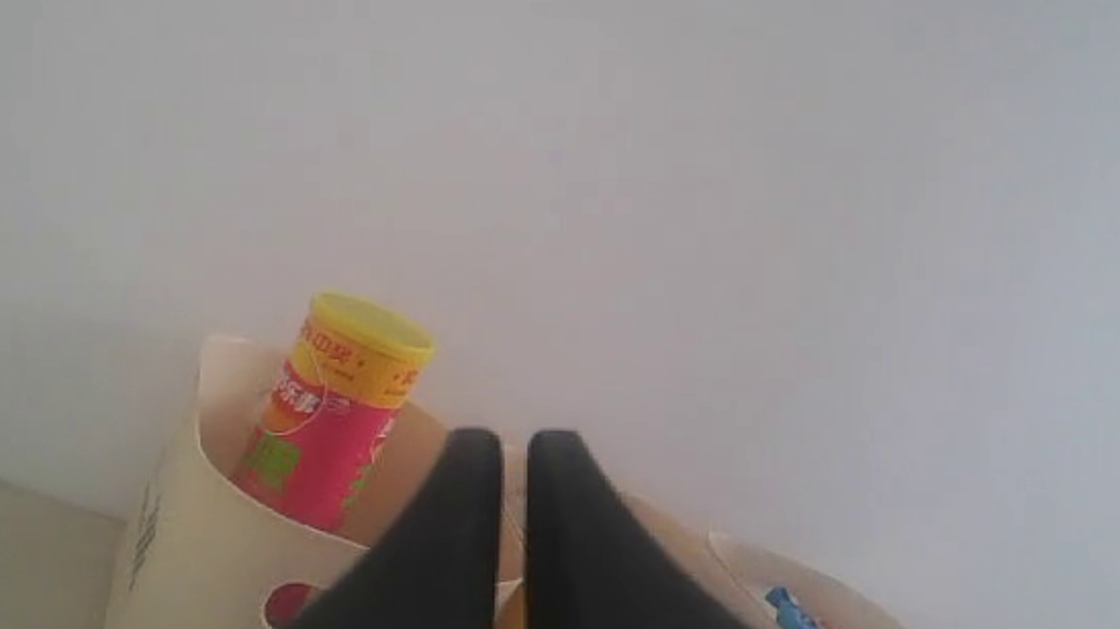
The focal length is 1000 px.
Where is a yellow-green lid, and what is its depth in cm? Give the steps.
Location: (362, 321)
Endpoints: (315, 298), (431, 352)
Apparent size = √((431 − 315)² + (352 − 298)²) = 128 px
True size ≈ 6.3 cm
Depth = focal length × true size / apparent size = 1000 × 6.3 / 128 = 49.2 cm
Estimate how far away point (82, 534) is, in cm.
63.1
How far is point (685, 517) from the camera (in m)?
0.77
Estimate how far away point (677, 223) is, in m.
0.67
